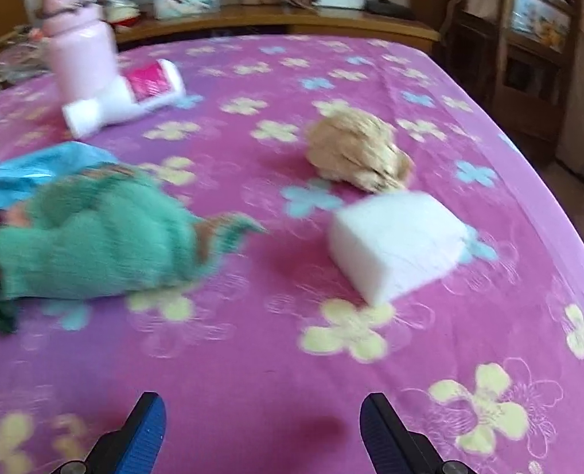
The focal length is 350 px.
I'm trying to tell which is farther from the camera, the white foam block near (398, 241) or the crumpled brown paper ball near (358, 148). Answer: crumpled brown paper ball
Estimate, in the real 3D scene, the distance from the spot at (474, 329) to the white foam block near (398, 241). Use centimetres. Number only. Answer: 5.9
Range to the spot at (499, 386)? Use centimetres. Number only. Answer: 12.9
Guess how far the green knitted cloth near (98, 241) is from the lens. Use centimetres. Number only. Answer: 13.1
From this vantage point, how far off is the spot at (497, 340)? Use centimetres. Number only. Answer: 14.6
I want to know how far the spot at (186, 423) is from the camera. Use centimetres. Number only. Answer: 11.6
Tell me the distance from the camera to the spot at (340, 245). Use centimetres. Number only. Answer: 16.0
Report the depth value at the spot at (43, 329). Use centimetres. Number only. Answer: 14.3
